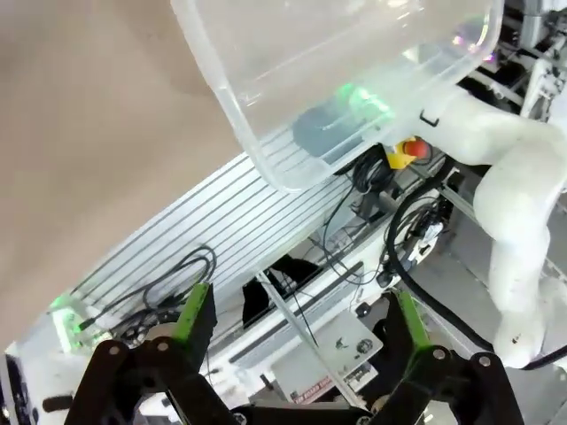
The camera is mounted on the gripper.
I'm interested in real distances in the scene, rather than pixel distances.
the spot at (340, 37) to the spot at (74, 360) dist: 0.617 meters
farther object (the spot at (446, 244) | the spot at (90, 31)): the spot at (446, 244)
the spot at (340, 37) depth estimate: 0.298 meters
distance from camera to the spot at (136, 279): 0.554 meters
estimated 3D distance, the spot at (90, 31) to the spot at (332, 340): 1.007 meters
the spot at (332, 340) depth: 0.976 meters
